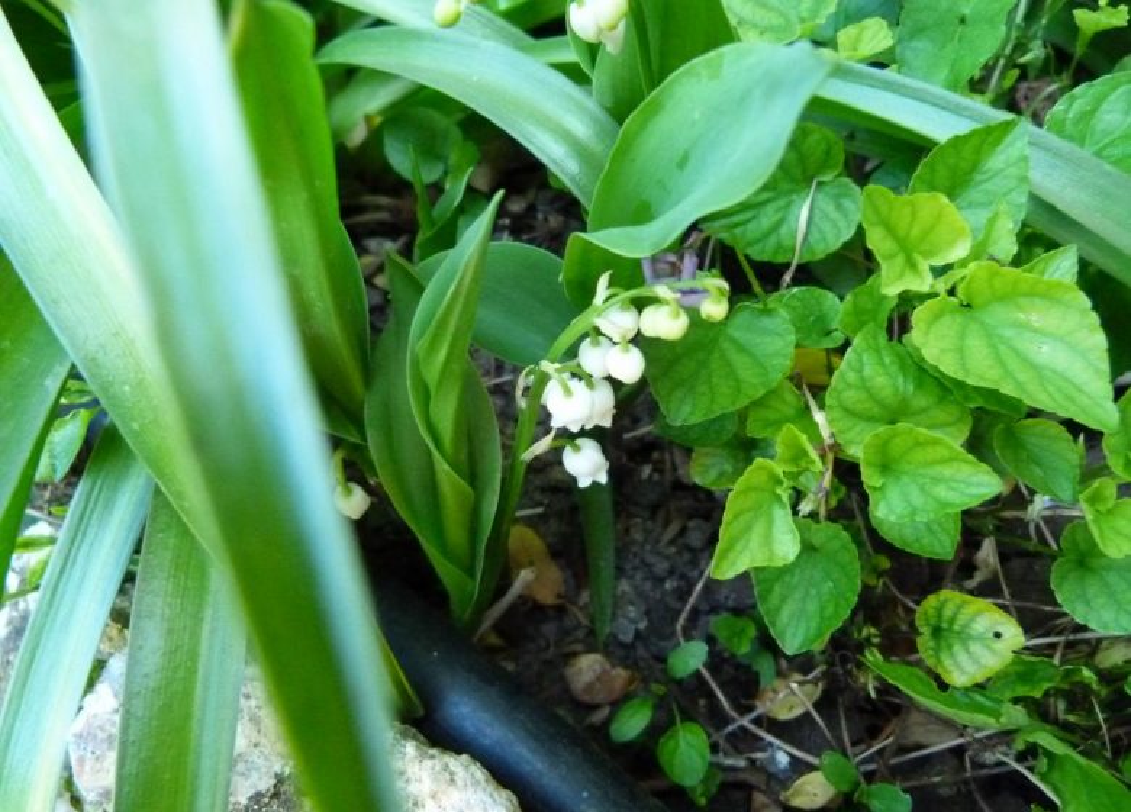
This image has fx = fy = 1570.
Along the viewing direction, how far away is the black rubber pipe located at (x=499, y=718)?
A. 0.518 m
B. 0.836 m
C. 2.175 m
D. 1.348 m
A

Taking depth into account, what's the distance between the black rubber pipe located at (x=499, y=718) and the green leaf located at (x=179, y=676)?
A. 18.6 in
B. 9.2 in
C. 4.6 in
C

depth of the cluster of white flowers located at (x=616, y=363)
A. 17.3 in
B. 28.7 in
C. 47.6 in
A

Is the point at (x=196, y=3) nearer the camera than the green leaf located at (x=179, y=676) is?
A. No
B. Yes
B

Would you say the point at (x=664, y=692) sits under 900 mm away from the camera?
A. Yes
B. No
A

